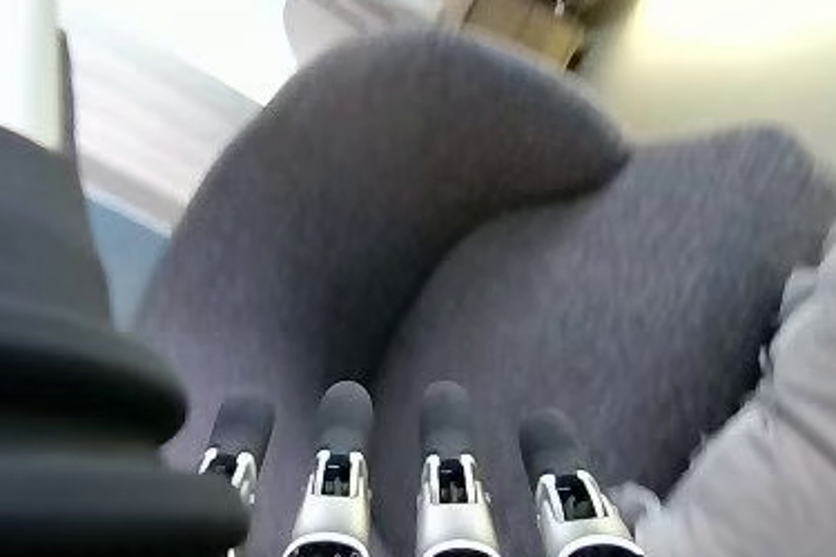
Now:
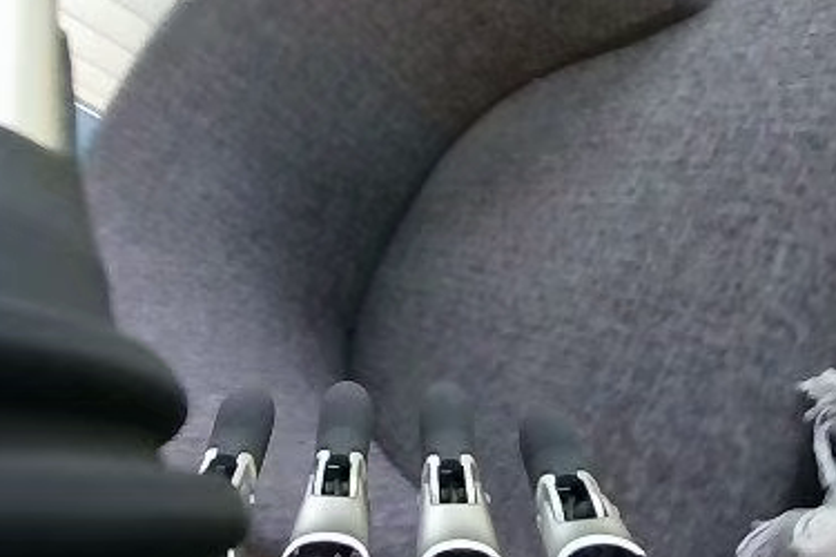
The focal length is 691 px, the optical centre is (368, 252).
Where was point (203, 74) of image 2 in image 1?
[247, 204]
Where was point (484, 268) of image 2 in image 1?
[446, 375]
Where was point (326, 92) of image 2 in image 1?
[341, 216]
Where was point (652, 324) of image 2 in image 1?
hidden
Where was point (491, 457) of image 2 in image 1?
hidden
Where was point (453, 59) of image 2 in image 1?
[438, 195]
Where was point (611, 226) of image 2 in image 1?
[521, 359]
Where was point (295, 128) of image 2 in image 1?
[317, 244]
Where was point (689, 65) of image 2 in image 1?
[585, 237]
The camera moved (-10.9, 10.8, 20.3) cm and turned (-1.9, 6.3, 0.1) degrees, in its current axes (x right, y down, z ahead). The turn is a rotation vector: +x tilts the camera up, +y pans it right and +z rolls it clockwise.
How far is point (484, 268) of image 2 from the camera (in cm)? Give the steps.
Same point in image 1: (446, 375)
Lens distortion: small
Corrected for the turn = (446, 375) rotated by (1.9, -6.3, -0.1) degrees = (370, 351)
Parallax in x = 370 - 484 = -114 px
Pixels from centre = 370 - 368 = 2 px
Depth = (focal length × move right - pixels from centre × move ahead) / parallax = (691 × (-10.9) - 2 × 20.3) / (-114) = (-7531.9 - 40.6) / (-114) = -7572.5 / (-114) = 66.4 cm
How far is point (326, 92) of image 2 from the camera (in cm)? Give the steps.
Same point in image 1: (341, 216)
Lens distortion: small
Corrected for the turn = (341, 216) rotated by (1.9, -6.3, -0.1) degrees = (264, 193)
Parallax in y = 193 - 92 = 101 px
Pixels from centre = 193 - 252 = -59 px
Depth = (focal length × move down - pixels from centre × move ahead) / parallax = (691 × 10.8 - (-59) × 20.3) / 101 = (7462.8 - (-1197.7)) / 101 = 8660.5 / 101 = 85.7 cm
